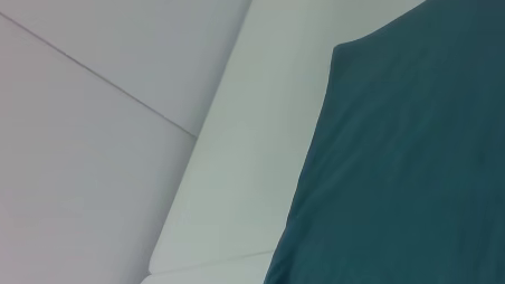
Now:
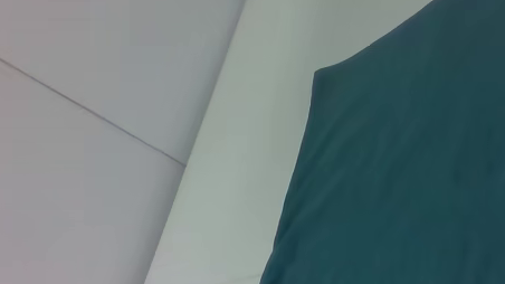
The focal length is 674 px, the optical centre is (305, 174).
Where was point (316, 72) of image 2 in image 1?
[335, 47]
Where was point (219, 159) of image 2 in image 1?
[231, 133]
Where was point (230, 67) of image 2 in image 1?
[244, 40]
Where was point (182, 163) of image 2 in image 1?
[194, 137]
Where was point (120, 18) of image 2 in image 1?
out of view
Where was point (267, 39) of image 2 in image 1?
[284, 12]
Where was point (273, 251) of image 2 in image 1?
[285, 228]
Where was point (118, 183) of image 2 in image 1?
[128, 154]
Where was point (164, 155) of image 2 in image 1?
[175, 127]
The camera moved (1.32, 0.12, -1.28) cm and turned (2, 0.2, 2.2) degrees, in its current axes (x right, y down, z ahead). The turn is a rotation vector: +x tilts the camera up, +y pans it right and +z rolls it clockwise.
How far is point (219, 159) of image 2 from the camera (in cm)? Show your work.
Match in image 1: (231, 133)
Lens distortion: small
With the camera's turn undone = (231, 133) rotated by (-2, -0.2, -2.2) degrees = (228, 159)
Disparity in x = 228 - 219 = 9 px, too small to triangulate
Depth by eye: about 93.6 cm
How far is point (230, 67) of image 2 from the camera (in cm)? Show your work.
Match in image 1: (244, 40)
Lens distortion: small
With the camera's turn undone = (244, 40) rotated by (-2, -0.2, -2.2) degrees = (237, 67)
Disparity in x = 237 - 230 = 7 px, too small to triangulate
Depth by eye: about 109.2 cm
